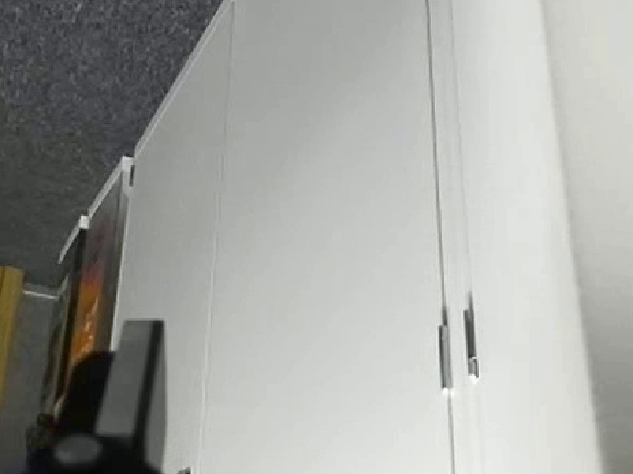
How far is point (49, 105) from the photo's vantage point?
2.21 meters

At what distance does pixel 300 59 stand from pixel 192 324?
488 mm

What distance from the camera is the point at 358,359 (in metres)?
1.00

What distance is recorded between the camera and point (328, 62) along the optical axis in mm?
1278

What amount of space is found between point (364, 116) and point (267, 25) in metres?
0.52

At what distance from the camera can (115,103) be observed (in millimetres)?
2197

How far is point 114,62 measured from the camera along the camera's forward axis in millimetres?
2062

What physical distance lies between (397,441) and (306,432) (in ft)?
0.65

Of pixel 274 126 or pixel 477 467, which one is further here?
pixel 274 126

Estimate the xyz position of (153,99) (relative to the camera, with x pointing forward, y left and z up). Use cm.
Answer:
(218.5, 38.6, 32.7)

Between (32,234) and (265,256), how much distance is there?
1679 mm

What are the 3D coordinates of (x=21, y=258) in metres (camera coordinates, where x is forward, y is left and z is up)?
(2.925, 0.947, -0.070)

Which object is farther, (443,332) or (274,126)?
(274,126)

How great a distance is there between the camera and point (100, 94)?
2176mm

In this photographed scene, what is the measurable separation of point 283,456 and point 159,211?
3.139ft

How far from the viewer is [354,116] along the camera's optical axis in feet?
3.77

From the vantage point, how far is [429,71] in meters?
1.00

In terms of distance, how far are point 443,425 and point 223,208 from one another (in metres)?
0.81

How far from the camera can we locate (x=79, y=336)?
2.39 meters

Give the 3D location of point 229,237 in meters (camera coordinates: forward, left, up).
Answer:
(1.493, 0.142, 0.000)
